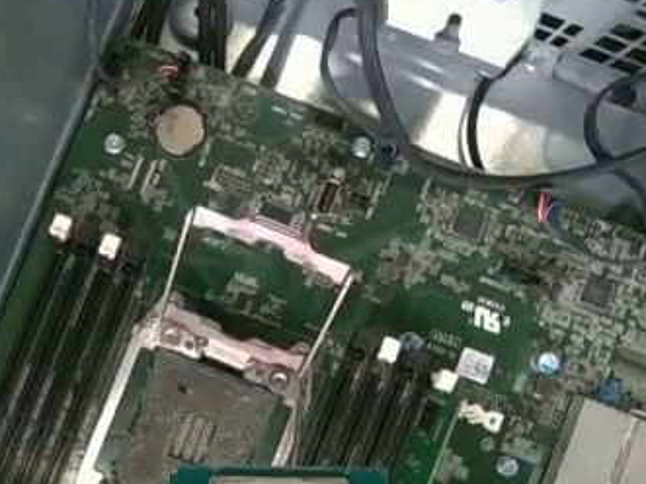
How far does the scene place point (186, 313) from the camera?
0.969ft

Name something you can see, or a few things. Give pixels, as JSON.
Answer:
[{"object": "cpu cover", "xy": [264, 239]}]

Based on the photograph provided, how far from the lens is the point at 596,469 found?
0.309 m

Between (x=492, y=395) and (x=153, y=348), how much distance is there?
13.7 cm

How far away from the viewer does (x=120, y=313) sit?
301 mm

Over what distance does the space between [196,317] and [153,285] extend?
0.084ft

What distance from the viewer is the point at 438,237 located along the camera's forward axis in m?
0.322

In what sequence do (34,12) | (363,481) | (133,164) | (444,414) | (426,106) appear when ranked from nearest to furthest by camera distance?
(363,481)
(34,12)
(444,414)
(133,164)
(426,106)

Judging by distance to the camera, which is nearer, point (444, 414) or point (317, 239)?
point (444, 414)

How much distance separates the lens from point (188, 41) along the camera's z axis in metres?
0.336

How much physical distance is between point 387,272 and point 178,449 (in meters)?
0.109

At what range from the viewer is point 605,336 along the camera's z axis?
0.324m

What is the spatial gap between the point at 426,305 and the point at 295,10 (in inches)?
5.44

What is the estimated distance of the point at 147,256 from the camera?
12.14 inches

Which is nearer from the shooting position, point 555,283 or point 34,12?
point 34,12

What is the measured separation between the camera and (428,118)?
340 mm

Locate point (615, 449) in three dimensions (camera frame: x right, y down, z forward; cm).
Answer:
(11.2, 8.1, 31.1)

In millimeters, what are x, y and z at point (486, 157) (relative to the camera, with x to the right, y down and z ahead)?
(69, -36, 340)
